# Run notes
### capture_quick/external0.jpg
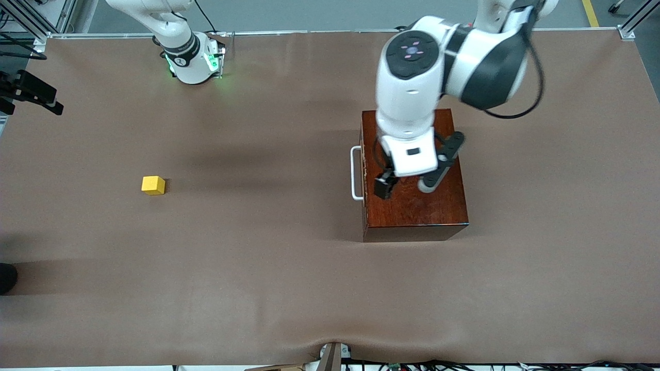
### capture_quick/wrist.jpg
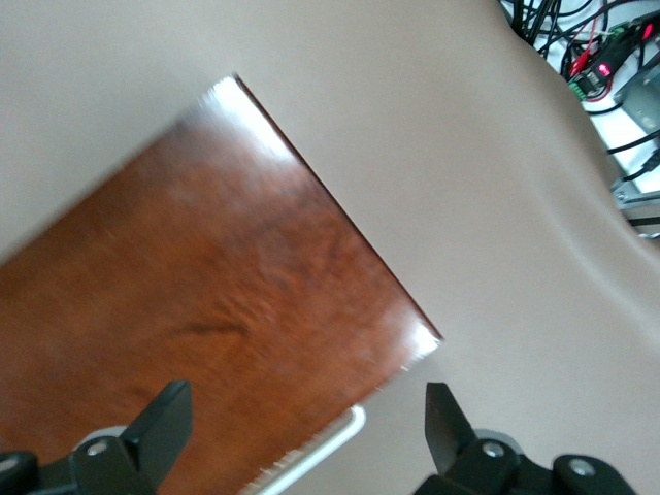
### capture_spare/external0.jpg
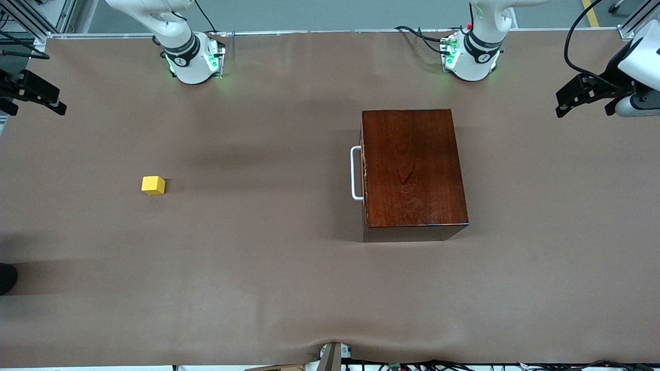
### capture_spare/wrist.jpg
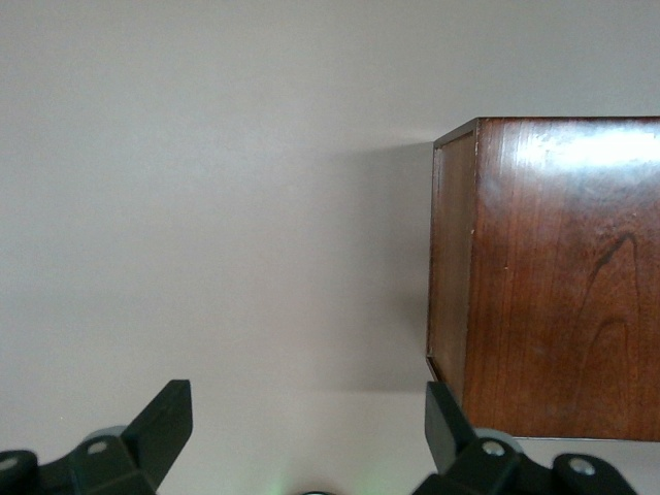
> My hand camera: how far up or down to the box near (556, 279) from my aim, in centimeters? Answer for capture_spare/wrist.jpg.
1.2 cm up
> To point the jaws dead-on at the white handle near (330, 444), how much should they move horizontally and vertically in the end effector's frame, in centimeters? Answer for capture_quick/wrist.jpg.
0.7 cm to the right, then 13.0 cm down
